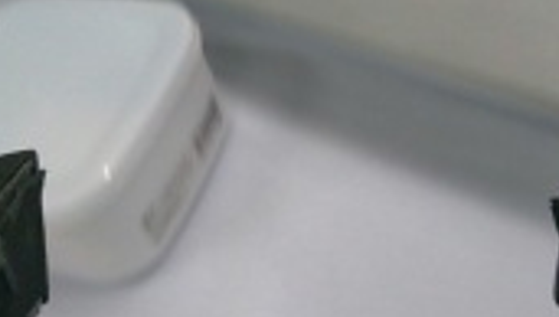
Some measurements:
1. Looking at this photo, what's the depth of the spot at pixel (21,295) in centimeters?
8.4 centimeters or so.
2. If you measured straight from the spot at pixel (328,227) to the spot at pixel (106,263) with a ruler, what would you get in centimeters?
Straight line: 8.9 centimeters.
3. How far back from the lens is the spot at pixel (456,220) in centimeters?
Roughly 27.3 centimeters from the viewpoint.
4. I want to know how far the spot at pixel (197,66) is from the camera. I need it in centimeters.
Around 28.3 centimeters.
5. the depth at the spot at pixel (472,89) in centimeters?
The camera is 30.0 centimeters from the spot at pixel (472,89).
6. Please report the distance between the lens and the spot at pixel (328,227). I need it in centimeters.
About 28.6 centimeters from the camera.
